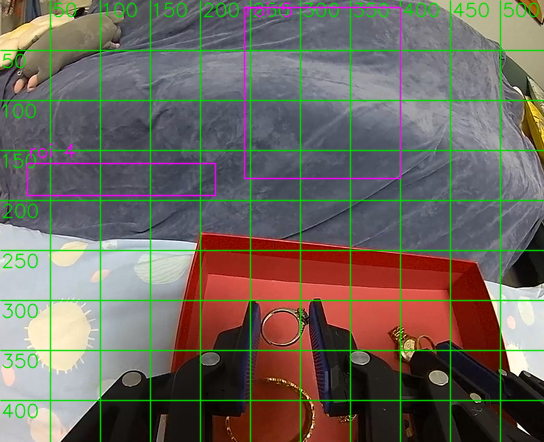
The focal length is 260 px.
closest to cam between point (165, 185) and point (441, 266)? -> point (441, 266)
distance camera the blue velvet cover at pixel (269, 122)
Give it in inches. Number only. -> 21.1
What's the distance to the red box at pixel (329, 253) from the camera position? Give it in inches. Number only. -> 7.0
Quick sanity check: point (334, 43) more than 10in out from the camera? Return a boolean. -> True
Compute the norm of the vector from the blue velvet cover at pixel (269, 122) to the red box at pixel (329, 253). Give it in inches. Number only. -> 16.9
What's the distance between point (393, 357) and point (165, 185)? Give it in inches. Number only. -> 24.3
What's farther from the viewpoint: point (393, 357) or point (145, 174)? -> point (145, 174)
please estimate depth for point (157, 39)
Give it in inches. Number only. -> 27.8
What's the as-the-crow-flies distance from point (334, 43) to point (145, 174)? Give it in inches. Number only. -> 28.1
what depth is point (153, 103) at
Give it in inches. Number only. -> 20.0
